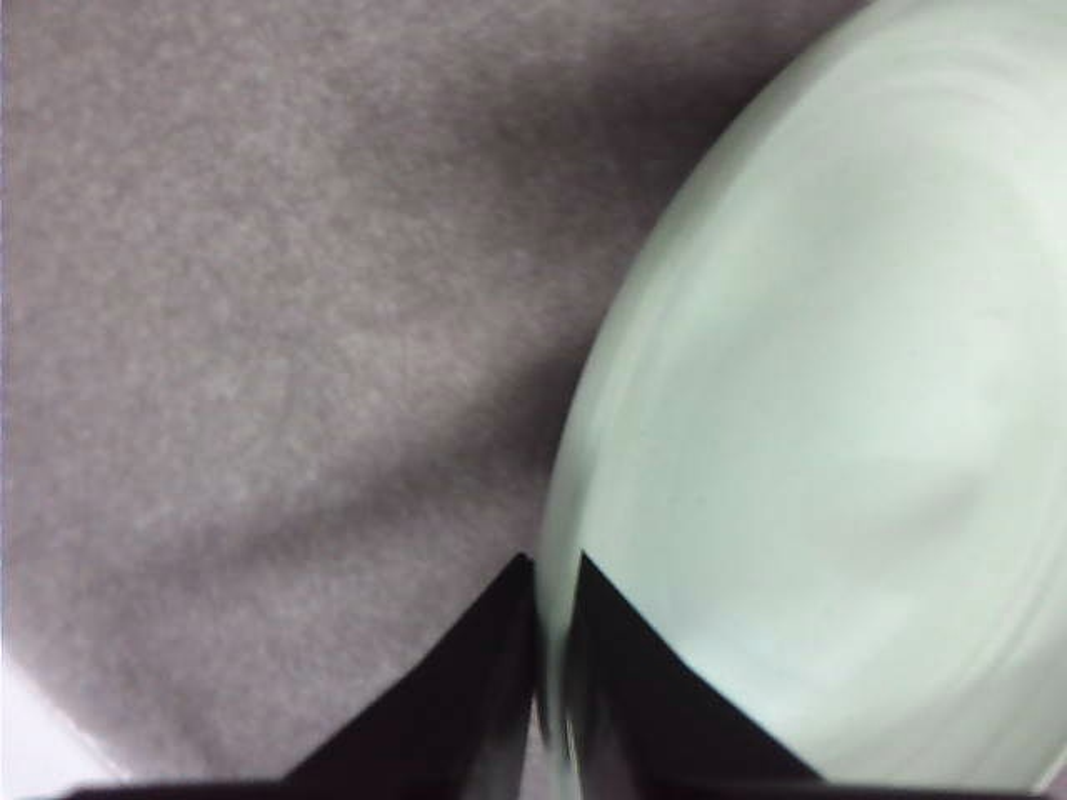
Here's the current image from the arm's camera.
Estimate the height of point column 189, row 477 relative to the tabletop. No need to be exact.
0.00 m
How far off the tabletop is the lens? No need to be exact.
0.14 m
